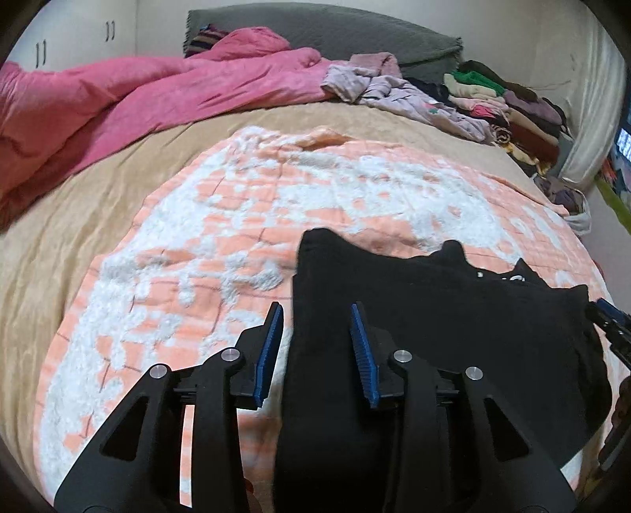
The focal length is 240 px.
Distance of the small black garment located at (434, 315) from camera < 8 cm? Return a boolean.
false

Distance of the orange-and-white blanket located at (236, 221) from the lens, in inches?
Close to 9.4 in.

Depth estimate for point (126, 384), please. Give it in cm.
I'd say 11.3 cm.

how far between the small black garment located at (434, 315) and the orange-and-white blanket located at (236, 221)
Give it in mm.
201 mm

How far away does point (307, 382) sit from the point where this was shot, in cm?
Its depth is about 11.4 cm.

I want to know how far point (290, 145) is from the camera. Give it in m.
It's roughly 0.353 m from the lens.

